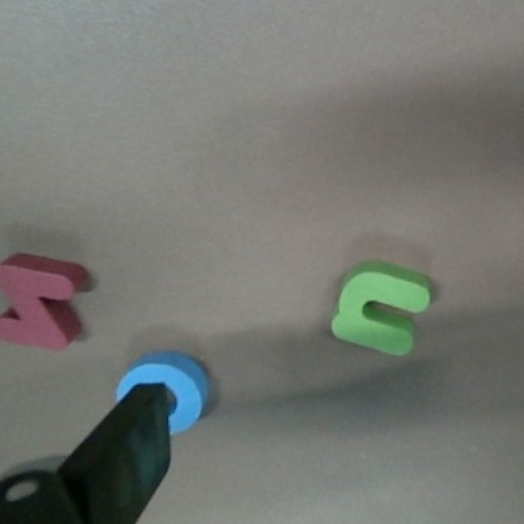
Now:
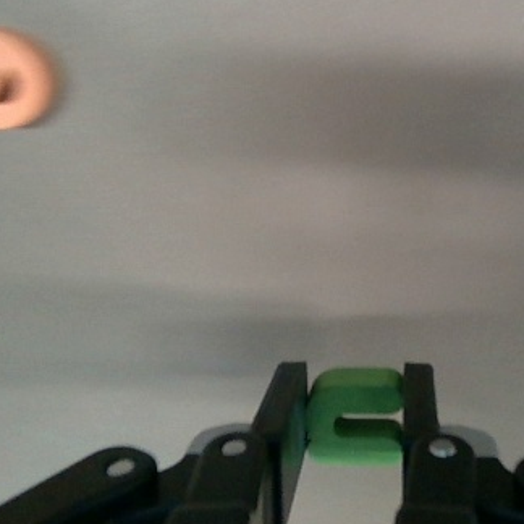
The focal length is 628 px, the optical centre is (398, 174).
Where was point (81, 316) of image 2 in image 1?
[446, 102]
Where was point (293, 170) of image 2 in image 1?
out of view
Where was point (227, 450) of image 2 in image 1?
on the gripper
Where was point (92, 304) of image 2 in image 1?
[455, 84]
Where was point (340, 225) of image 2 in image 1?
out of view
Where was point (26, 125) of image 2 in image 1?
out of view
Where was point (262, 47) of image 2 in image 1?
out of view
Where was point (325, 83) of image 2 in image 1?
out of view
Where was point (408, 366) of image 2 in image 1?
on the gripper
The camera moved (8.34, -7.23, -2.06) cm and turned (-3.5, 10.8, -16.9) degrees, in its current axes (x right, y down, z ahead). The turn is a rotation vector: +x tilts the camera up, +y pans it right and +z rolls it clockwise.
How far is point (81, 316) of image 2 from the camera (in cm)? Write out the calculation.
Match in image 1: (446, 102)
Lens distortion: small
With the camera's turn undone = (446, 102) rotated by (3.5, -10.8, 16.9) degrees = (354, 63)
Parallax in x = 354 - 81 = 273 px
Pixels from centre = 354 - 398 = -44 px
Depth = (focal length · move right - pixels from centre · move ahead) / parallax = (628 · 8.34 - (-44) · (-2.06)) / 273 = (5237.52 - 90.64) / 273 = 5146.88 / 273 = 18.9 cm
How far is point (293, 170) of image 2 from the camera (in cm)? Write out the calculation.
Match in image 1: out of view, so can't triangulate
Depth ≈ 17.9 cm
